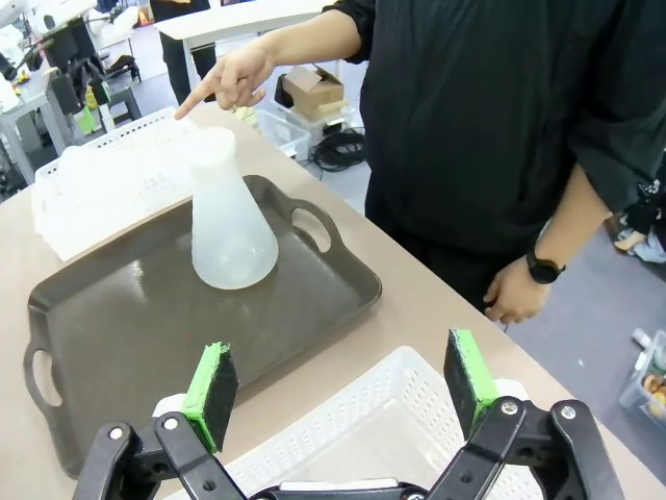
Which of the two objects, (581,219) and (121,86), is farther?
(121,86)

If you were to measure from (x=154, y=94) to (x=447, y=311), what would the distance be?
3.27 meters

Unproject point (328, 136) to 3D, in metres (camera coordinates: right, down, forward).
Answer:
(-0.035, -0.714, 2.132)

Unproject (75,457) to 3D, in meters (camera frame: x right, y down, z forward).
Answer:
(-0.257, 0.197, 0.273)

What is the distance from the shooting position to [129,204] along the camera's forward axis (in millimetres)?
485

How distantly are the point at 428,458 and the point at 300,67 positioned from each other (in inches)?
92.84

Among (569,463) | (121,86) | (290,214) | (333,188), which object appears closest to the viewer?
(569,463)

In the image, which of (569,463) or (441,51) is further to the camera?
(441,51)

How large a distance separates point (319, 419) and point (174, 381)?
170mm

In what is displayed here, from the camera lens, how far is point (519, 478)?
0.24m

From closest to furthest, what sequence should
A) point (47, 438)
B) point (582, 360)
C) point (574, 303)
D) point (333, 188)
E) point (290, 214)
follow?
point (47, 438) → point (290, 214) → point (582, 360) → point (574, 303) → point (333, 188)

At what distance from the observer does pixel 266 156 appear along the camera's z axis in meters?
0.62

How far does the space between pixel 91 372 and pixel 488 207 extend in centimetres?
52.4

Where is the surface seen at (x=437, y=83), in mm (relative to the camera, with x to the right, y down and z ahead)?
(122, -207, 401)

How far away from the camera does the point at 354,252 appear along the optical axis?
473 millimetres

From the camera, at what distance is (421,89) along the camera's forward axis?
1.389 ft

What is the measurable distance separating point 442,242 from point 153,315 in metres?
0.42

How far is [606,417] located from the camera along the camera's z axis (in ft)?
3.44

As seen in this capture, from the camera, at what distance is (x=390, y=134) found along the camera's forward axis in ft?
1.64

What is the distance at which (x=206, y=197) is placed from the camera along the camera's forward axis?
347 mm

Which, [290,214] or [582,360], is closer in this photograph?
[290,214]

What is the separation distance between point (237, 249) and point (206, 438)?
0.31m

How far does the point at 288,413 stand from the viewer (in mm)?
335
